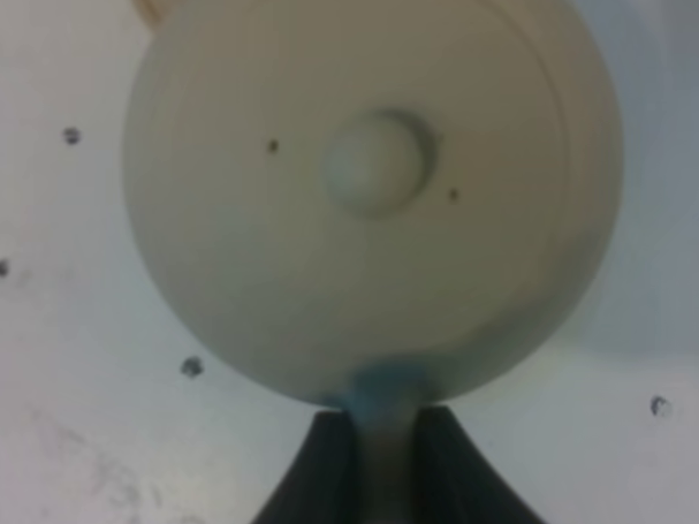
the depth at point (606, 341)? Use millimetres.
Answer: I'd estimate 249 mm.
Which sits in front relative to the camera, point (433, 460) or point (177, 466)?
Answer: Point (433, 460).
What depth would a depth sensor at the camera report for point (639, 251)? Use millimetres.
Answer: Estimated at 250 mm.
What distance is there between point (433, 460) and point (313, 410)? Use millimetres.
Answer: Somewhere around 161 mm.
In this picture, how far from the camera is point (693, 381)? Use millimetres.
Answer: 246 mm, roughly.
Camera-to-point (313, 410) range? Use millimetres.
Answer: 254 mm, roughly.
I'd like the distance from the camera to point (679, 332). Use millimetres.
Answer: 247 mm or so.
Give an estimate of the distance between point (177, 466) and point (639, 251). Use millimetres.
Answer: About 184 mm, straight-line.
